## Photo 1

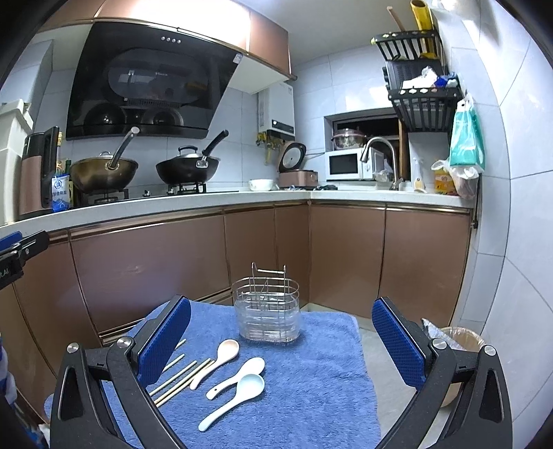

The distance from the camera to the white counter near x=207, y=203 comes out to 0.715 m.
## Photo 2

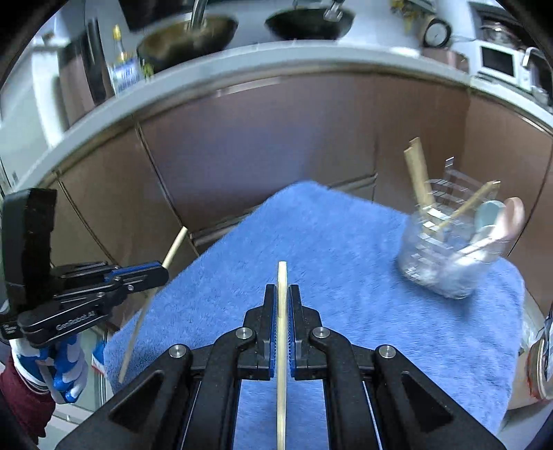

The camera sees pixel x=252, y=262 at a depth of 0.354 m.
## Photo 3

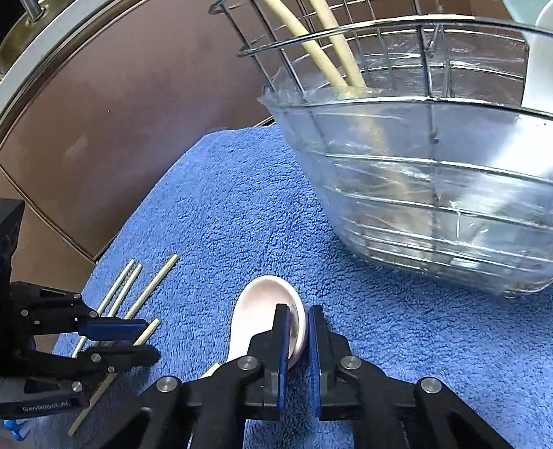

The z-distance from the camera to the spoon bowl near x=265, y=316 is 0.129 m.
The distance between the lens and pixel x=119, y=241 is 0.287 m.
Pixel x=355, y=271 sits 0.125 m from the camera.
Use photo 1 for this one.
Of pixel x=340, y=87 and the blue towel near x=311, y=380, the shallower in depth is the blue towel near x=311, y=380.
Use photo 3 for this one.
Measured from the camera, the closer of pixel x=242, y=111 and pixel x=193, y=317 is pixel x=193, y=317.
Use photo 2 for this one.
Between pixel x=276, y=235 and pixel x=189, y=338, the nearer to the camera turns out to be pixel x=189, y=338.
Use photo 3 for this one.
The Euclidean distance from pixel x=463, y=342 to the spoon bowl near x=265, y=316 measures 0.096 m.
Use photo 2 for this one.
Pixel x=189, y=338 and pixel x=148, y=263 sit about 0.163 m from each other.
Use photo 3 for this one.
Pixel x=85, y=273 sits 0.389 m from the camera.
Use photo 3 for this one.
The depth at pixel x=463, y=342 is 0.077 m.
